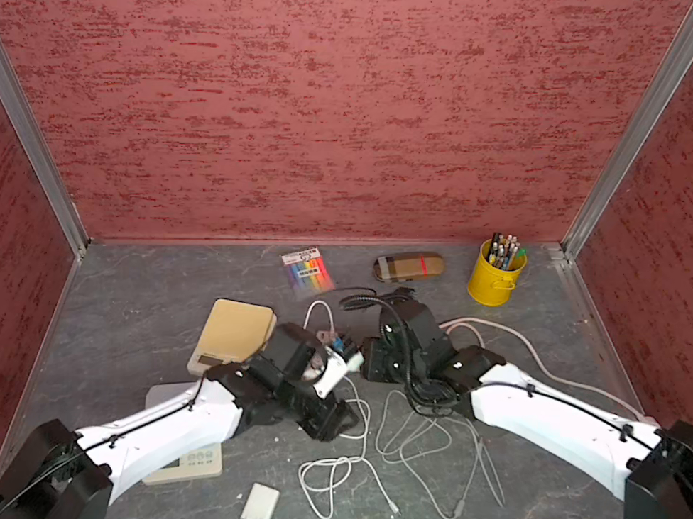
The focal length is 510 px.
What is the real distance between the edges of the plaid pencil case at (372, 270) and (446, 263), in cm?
17.5
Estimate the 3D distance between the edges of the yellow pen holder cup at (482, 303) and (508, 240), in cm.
17.6
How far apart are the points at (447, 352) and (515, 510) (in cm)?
37.2
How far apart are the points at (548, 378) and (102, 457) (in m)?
0.854
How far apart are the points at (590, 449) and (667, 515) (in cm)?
7.8
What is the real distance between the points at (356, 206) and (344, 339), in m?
0.517
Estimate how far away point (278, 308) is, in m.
1.111
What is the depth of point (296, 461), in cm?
89.8
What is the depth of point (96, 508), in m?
0.438
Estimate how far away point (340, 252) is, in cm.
122.5
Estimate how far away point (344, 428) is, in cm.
78.4
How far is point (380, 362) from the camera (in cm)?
77.7
